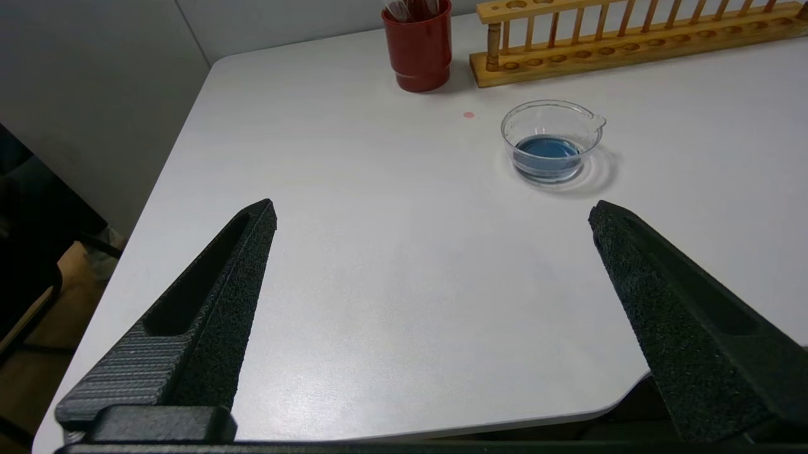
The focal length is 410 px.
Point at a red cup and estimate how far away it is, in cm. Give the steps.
Position in the image: (419, 40)
Endpoints: (389, 52), (450, 42)
Span in pixels = √((450 - 389)² + (52 - 42)²) = 62 px
True span ≈ 7.3 cm
Depth = focal length × true span / span in pixels = 410 × 7.3 / 62 = 48.3 cm
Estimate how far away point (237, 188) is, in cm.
44.5
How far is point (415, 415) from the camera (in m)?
0.265
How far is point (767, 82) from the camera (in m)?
0.433
